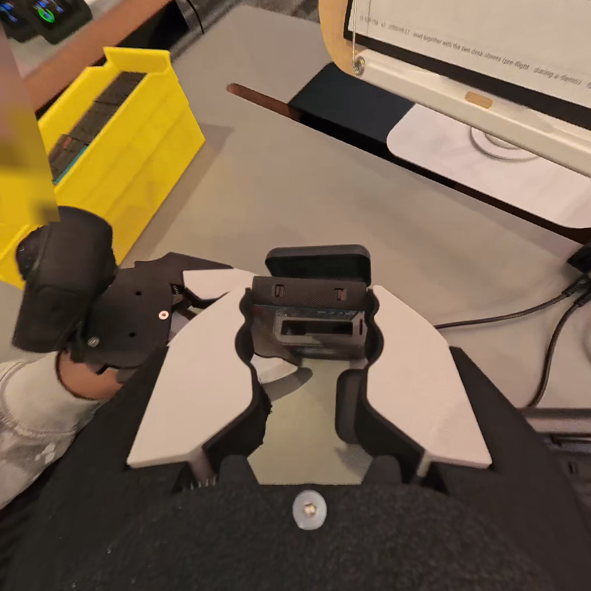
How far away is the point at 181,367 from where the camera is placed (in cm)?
8.4

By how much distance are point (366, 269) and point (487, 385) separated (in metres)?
0.140

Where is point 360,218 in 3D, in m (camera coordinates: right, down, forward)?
(0.072, -0.081, 0.308)

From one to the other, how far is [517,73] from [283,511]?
0.836 feet

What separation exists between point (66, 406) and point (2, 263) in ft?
0.539

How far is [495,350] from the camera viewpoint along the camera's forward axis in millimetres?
223

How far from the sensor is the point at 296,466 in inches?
8.98

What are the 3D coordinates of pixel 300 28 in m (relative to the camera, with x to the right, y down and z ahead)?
(0.011, -0.421, 0.477)

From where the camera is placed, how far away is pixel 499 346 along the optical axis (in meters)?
0.224

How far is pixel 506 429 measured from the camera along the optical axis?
6.3cm

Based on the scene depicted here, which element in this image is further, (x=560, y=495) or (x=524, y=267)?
(x=524, y=267)

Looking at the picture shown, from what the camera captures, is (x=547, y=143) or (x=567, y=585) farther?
(x=547, y=143)

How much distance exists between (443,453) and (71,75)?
637mm

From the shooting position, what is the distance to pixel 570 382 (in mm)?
201

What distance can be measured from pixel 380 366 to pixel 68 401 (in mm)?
249

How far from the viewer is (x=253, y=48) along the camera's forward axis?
1.601 ft

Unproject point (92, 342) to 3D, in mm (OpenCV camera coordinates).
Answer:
(-126, 30, 186)

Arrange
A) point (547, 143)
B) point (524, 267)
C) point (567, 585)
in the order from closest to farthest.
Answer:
point (567, 585) → point (547, 143) → point (524, 267)

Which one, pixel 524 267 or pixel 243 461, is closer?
pixel 243 461

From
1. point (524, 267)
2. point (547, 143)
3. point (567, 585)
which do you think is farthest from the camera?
point (524, 267)

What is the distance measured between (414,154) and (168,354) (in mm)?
333

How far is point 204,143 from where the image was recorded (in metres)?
0.423

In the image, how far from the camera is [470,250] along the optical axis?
0.262 metres
